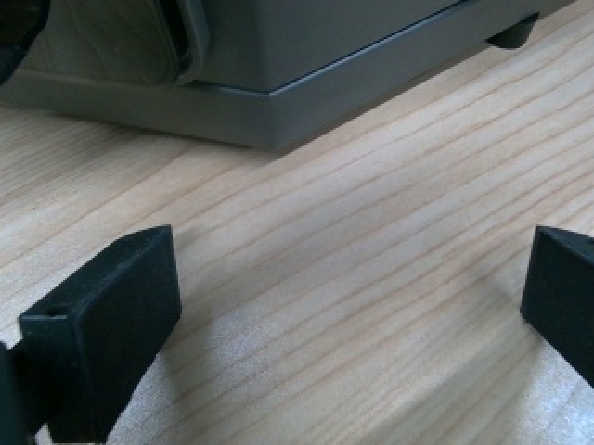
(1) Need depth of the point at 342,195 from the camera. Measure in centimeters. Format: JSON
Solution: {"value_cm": 11.0}
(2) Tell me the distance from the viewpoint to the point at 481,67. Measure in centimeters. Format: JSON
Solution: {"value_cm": 13.3}
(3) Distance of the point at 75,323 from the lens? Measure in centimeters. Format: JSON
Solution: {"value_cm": 5.7}
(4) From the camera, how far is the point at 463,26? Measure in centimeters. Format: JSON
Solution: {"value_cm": 11.5}
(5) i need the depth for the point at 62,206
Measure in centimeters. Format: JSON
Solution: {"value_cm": 11.2}
